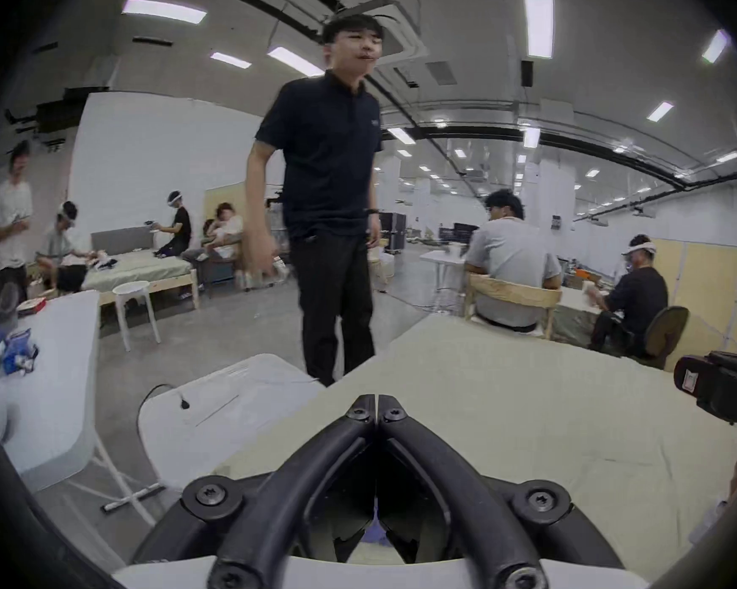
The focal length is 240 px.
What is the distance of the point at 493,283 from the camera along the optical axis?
1.06 meters

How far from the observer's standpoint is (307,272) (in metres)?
0.84

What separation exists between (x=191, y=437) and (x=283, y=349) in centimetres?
114.3

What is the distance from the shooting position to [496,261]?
43.13 inches

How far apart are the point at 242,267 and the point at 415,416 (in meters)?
2.86

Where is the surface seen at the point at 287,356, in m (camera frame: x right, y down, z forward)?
(-0.545, 0.416, 1.538)

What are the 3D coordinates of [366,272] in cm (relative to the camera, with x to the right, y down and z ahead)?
(-1.0, -9.4, 104.1)

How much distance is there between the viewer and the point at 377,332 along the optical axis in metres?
2.03

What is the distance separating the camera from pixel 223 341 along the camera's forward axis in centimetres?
159.3

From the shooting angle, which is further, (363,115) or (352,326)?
(352,326)

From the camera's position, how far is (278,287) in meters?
2.98

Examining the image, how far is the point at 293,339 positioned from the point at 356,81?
167.1 cm

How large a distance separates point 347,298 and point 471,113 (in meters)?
6.75

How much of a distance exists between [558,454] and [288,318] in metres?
2.14

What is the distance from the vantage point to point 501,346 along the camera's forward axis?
0.86m

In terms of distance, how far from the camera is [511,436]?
42.5 cm

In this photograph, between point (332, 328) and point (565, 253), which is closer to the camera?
point (332, 328)

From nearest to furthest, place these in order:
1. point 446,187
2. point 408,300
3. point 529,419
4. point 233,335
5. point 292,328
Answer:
point 529,419 → point 233,335 → point 292,328 → point 408,300 → point 446,187

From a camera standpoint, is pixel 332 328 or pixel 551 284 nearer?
pixel 332 328

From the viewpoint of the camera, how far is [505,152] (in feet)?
18.81

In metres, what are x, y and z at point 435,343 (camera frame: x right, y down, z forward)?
(0.247, 0.186, 0.863)

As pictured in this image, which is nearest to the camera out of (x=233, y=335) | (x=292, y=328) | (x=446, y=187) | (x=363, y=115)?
(x=363, y=115)

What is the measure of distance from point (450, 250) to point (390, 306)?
45.56 inches
